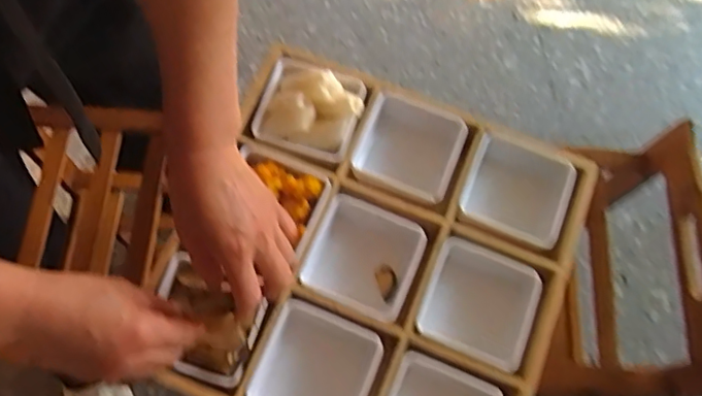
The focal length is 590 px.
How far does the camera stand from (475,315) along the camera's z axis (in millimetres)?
517

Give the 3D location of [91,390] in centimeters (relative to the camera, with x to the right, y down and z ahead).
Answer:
(-44.2, 32.7, 98.4)

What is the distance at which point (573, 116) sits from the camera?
4.270 ft

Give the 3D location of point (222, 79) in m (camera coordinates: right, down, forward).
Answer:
(-0.087, -0.080, 0.396)

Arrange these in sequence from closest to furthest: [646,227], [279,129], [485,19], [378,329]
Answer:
[378,329], [279,129], [646,227], [485,19]

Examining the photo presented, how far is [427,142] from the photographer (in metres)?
0.642

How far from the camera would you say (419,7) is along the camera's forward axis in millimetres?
1403

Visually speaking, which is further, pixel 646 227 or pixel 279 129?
pixel 646 227

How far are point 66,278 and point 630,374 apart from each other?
499 mm

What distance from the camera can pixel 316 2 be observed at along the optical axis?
138.3cm

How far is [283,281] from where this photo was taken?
0.450 meters

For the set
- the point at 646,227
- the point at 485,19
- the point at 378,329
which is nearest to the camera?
the point at 378,329

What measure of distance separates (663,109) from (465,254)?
39.97 inches

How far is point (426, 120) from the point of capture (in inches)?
22.76

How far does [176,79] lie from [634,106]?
119.7 centimetres

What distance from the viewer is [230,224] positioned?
0.414 meters

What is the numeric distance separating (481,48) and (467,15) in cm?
10.7

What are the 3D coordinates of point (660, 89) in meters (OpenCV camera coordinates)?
(0.695, -0.245, 1.337)

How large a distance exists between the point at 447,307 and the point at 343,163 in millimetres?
161

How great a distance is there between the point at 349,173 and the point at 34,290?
0.278 meters

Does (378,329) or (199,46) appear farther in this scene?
(378,329)

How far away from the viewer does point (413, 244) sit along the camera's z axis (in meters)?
0.529
